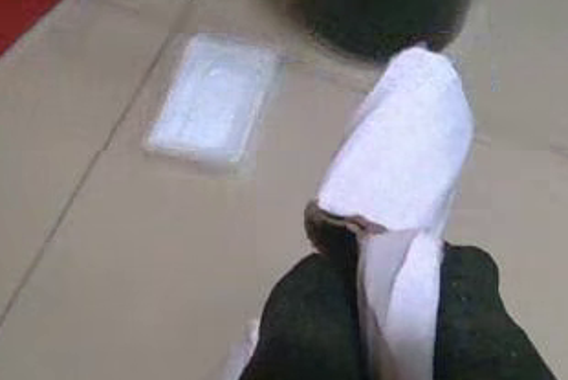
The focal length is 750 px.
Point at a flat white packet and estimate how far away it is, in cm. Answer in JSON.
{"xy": [215, 101], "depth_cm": 84.9}
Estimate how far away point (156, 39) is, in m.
0.888
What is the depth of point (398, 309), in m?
0.071
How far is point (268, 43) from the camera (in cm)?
88.0
